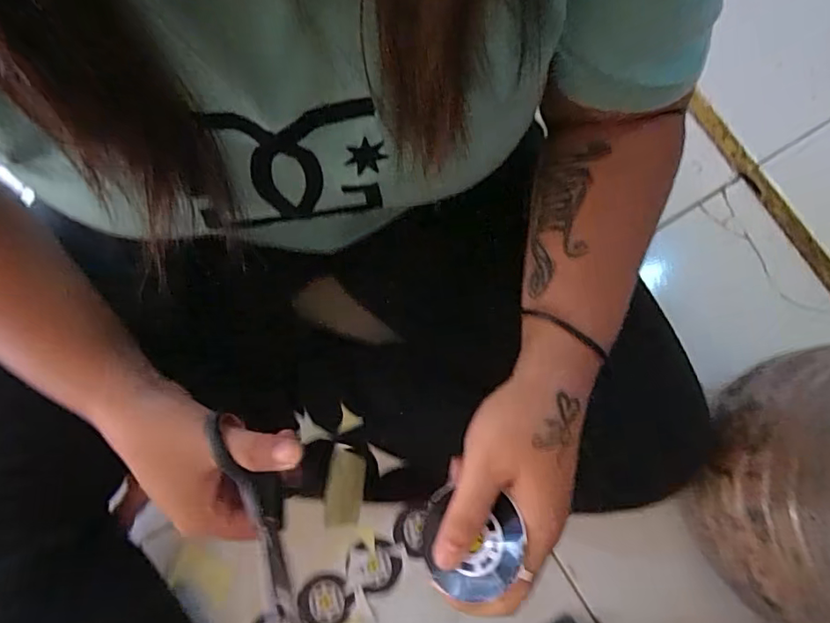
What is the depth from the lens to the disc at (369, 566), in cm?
51.0
